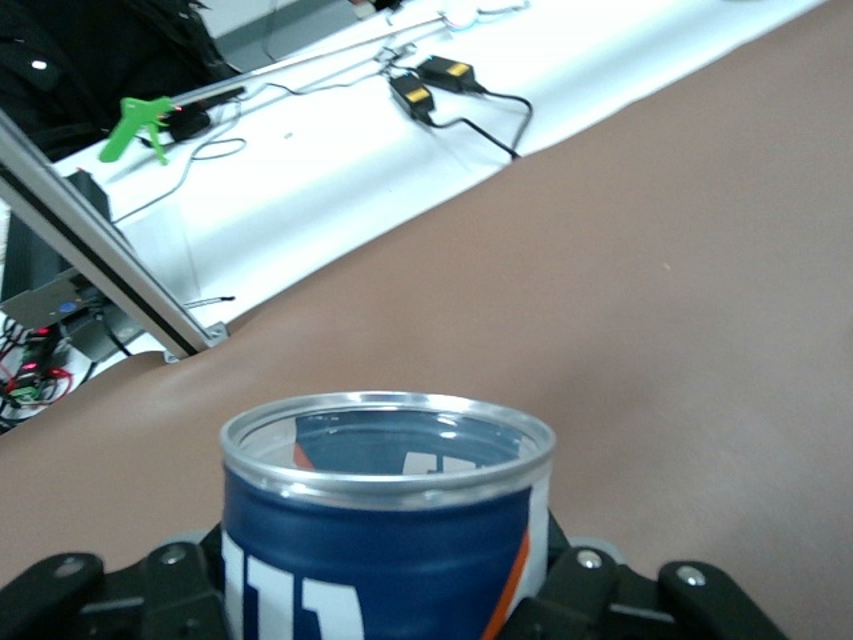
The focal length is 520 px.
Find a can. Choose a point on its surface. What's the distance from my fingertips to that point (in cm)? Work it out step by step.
Where the fingertips would meet: at (398, 520), depth ≈ 16.4 cm
Can: at (387, 514), depth ≈ 8.9 cm
Ahead = object depth - fingertip depth = 8.9 - 16.4 = -7.5 cm
Right of the fingertips ≈ 0.3 cm
Down from the fingertips ≈ -3.0 cm
Total distance = √(ahead² + right² + down²) = √((-7.5)² + 0.3² + (-3.0)²) = 8.1 cm
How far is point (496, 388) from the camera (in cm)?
50.6
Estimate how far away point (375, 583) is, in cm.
8.9
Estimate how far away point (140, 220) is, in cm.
85.3
